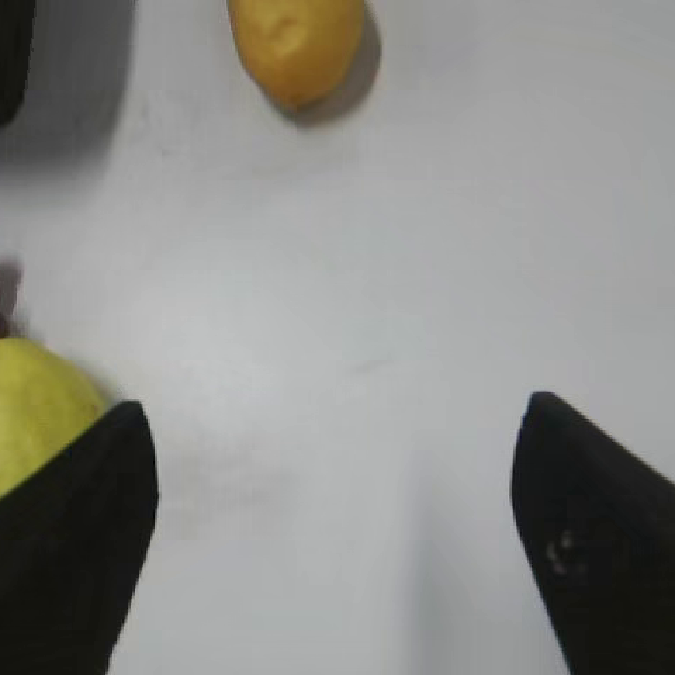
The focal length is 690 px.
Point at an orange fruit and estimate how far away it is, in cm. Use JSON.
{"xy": [296, 47], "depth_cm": 30.4}
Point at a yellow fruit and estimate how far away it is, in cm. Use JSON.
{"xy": [6, 423], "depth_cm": 25.1}
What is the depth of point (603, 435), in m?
0.10
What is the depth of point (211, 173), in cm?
32.9
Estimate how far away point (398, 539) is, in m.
0.28
